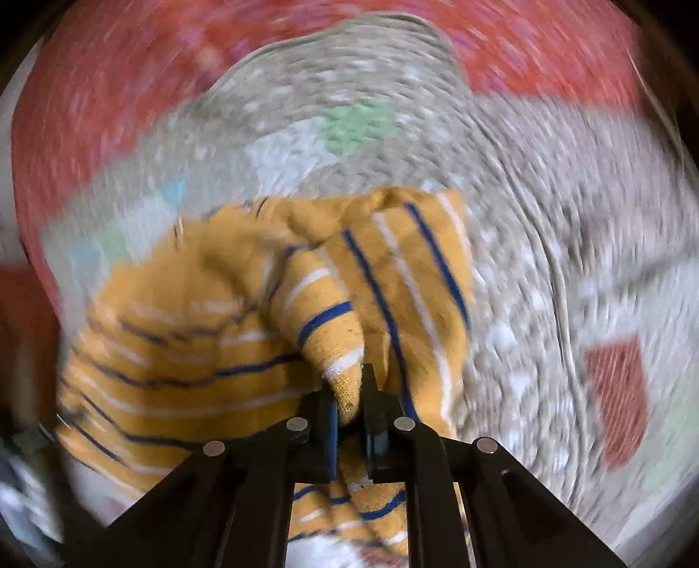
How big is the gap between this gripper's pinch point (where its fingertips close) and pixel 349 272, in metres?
0.05

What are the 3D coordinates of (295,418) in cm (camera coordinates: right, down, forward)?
(-1.6, 3.8, 8.0)

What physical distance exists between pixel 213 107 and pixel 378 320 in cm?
30.5

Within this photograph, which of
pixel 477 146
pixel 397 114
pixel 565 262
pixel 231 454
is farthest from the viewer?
pixel 397 114

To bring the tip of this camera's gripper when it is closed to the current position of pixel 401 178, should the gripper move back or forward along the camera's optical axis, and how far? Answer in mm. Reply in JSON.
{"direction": "forward", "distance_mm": 65}

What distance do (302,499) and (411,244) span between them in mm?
137

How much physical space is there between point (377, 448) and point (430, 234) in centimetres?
10.5

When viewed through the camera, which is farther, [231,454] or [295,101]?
[295,101]

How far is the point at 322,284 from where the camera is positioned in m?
0.12

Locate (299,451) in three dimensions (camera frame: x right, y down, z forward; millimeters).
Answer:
(-13, 45, 70)

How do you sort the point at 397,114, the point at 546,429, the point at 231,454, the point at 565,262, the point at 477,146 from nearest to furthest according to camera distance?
the point at 231,454
the point at 546,429
the point at 565,262
the point at 477,146
the point at 397,114

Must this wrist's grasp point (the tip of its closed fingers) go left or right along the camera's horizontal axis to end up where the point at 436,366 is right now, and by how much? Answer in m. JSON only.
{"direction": "right", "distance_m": 0.039}

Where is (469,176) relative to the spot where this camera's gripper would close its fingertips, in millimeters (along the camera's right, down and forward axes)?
(92, -128, 42)

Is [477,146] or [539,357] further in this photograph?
[477,146]

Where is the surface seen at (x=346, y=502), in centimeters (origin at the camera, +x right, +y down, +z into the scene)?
(0.1, 9.4, 9.8)

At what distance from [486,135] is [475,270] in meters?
0.14

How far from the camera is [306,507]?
9.9 cm

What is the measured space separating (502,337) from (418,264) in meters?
0.06

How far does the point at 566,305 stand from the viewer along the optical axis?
0.358 feet

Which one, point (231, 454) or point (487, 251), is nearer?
point (231, 454)

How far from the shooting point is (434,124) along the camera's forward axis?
0.20m

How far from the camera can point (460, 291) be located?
0.12 metres

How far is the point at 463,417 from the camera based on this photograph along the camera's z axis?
0.11 meters

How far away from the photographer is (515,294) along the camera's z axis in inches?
4.86

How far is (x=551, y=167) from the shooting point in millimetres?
159

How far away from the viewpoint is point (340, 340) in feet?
0.35
